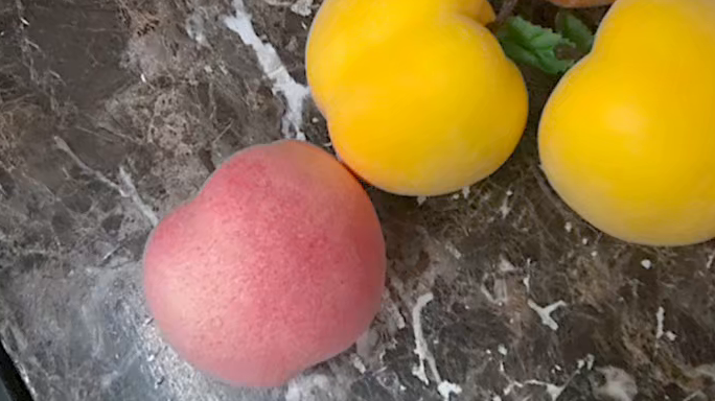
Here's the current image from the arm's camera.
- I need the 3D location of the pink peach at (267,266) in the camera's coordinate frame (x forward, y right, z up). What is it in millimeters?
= (218, -36, -25)
